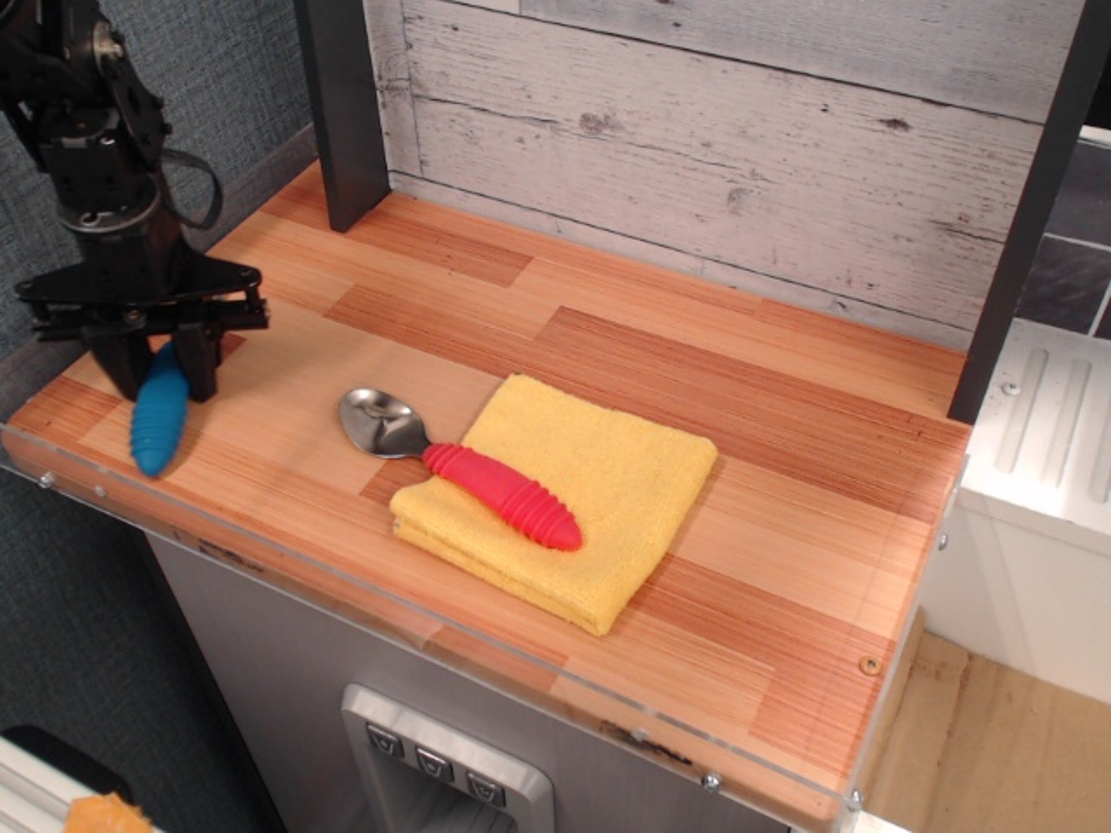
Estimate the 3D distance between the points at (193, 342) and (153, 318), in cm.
2.1
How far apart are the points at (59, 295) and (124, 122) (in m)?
0.10
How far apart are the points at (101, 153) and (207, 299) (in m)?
0.09
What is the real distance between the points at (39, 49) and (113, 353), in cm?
16.4
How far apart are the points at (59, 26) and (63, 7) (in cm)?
0.6
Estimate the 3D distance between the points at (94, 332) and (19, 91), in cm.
12.4
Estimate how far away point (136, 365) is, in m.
0.49
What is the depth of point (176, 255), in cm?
46.7
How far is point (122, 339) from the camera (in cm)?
46.5
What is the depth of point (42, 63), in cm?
33.7
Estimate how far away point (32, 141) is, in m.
0.40
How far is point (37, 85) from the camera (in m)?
0.36
